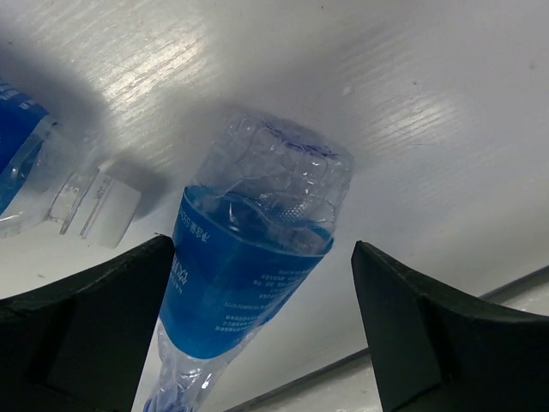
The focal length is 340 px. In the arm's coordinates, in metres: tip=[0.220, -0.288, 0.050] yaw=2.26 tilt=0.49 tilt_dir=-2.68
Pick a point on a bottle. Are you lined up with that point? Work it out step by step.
Bottle: at (243, 262)
Going straight down, the gripper lands at: (260, 246)
Error right in the image ≈ -0.008 m
Error up in the image ≈ 0.001 m
Image right, in the arm's axes = (cos(yaw), sin(yaw)) = (cos(2.26), sin(2.26)) = (-0.636, 0.772)
Image up, in the arm's axes = (-sin(yaw), cos(yaw)) = (-0.772, -0.636)
Move = error right · image right + error up · image up = -0.008 · (-0.636, 0.772) + 0.001 · (-0.772, -0.636) = (0.004, -0.007) m
Goal = tip + move = (0.220, -0.288) + (0.004, -0.007) = (0.224, -0.295) m
Length of the move = √(0.004² + (-0.007)²) = 0.008 m
Lined up (within 0.02 m)? 0.008 < 0.02, so yes
